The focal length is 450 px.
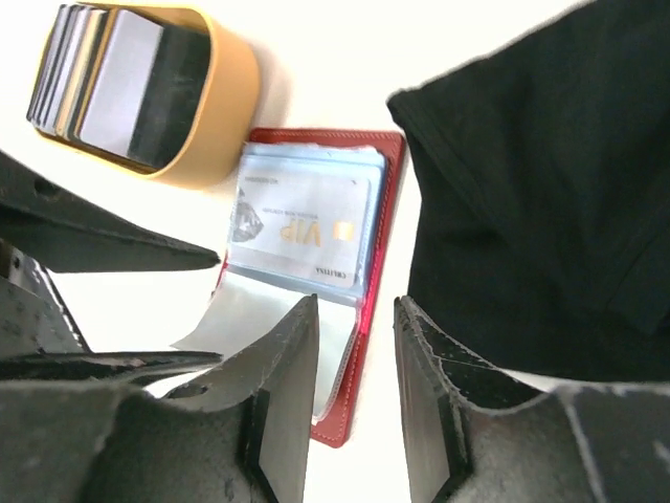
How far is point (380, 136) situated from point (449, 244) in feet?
0.23

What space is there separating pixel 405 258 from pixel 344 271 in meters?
0.03

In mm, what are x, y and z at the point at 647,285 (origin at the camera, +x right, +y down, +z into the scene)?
(100, 11, 138)

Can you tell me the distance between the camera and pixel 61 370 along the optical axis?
157 mm

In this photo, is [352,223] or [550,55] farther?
[352,223]

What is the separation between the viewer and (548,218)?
161 millimetres

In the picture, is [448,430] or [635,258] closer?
[448,430]

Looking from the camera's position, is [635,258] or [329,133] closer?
[635,258]

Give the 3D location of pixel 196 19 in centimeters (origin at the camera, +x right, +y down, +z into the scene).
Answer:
(-8.0, -13.5, 26.6)

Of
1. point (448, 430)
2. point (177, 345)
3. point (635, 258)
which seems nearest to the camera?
point (448, 430)

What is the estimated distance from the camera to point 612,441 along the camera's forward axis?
0.099 ft

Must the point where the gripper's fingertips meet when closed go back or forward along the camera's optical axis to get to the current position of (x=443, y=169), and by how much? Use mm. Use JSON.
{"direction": "forward", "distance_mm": 42}

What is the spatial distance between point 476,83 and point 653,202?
88 millimetres

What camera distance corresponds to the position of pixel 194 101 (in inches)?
10.87

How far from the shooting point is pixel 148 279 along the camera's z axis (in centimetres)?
32.0

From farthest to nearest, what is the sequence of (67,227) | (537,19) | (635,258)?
(537,19) → (67,227) → (635,258)

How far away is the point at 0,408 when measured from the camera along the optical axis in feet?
0.11

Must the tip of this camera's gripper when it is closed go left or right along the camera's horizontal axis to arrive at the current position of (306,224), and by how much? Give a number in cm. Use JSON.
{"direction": "left", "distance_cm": 2.2}

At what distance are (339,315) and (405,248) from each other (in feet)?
0.16

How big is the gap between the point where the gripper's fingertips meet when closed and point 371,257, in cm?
7.8

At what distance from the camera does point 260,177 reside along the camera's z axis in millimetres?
263

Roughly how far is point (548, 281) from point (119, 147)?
0.853ft

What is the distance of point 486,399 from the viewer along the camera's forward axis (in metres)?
0.07

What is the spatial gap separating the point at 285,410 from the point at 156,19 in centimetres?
28.7

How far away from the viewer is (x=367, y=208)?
0.737ft

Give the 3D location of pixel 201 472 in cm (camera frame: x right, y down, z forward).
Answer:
(-1.5, 2.5, 5.2)

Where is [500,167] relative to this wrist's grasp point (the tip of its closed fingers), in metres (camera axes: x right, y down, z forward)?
(0.059, -0.050, 0.025)
